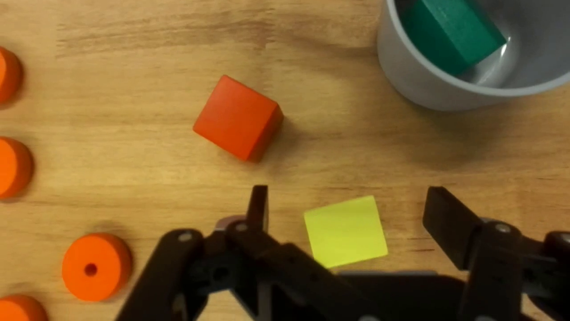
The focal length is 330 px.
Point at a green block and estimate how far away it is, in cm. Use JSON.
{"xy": [454, 35], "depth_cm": 14.0}
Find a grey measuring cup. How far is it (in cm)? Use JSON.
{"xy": [427, 85], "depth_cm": 13.9}
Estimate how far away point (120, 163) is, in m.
0.194
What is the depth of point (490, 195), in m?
0.174
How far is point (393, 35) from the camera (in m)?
0.132
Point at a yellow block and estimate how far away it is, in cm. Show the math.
Position in the image: (346, 232)
Edges: (309, 242), (381, 224)
Apparent size = sqrt((381 - 309)**2 + (242 - 224)**2) = 74 px
True size ~ 3.4 cm
Distance from the camera = focal length * true size / apparent size = 330 * 3.4 / 74 = 15.2 cm
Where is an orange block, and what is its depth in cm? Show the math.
Position in the image: (239, 118)
Edges: (223, 148), (257, 92)
Apparent size = sqrt((257 - 223)**2 + (148 - 92)**2) = 66 px
True size ~ 3.2 cm
Distance from the camera = focal length * true size / apparent size = 330 * 3.2 / 66 = 16.0 cm
